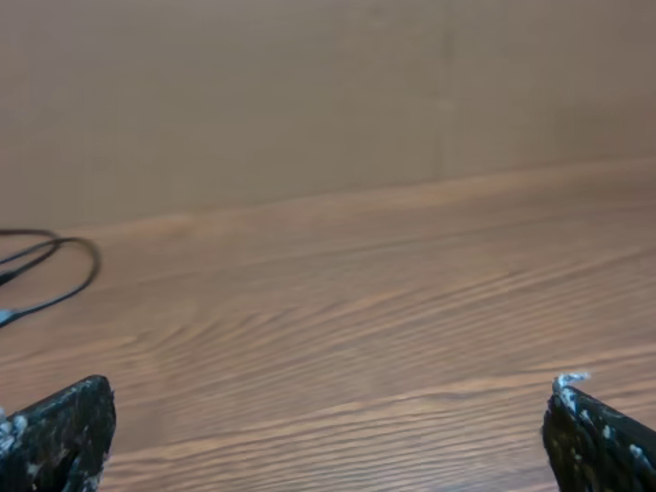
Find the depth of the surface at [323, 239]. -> Approximately 51.7cm.
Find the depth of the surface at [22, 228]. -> Approximately 58.0cm.
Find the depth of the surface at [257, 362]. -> Approximately 34.9cm.
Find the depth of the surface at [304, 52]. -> Approximately 54.9cm.
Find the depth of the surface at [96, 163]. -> Approximately 56.0cm.
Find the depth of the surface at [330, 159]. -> Approximately 61.9cm.
